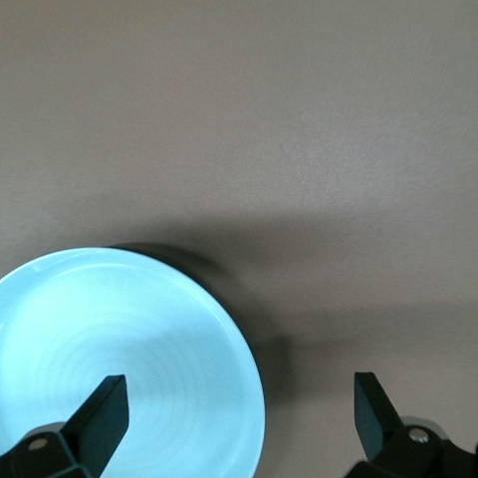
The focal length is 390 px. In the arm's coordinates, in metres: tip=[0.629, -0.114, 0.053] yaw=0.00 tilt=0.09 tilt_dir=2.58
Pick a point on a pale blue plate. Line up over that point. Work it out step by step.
Pale blue plate: at (79, 316)
Going straight down, the gripper lands at: (256, 331)
Offset right in the image: about -0.109 m
Offset up in the image: about 0.010 m
Image right, in the arm's axes = (cos(yaw), sin(yaw)) = (cos(0.00), sin(0.00)) = (1.000, 0.000)
Image up, in the arm's axes = (-sin(yaw), cos(yaw)) = (0.000, 1.000)
Move = offset right * image right + offset up * image up = -0.109 * (1.000, 0.000) + 0.010 * (0.000, 1.000) = (-0.109, 0.010) m
New position = tip + move = (0.629, -0.114) + (-0.109, 0.010) = (0.520, -0.104) m
Length of the move = sqrt((-0.109)^2 + 0.010^2) = 0.109 m
Lined up already (within 0.02 m)? 0.109 >= 0.02, so no
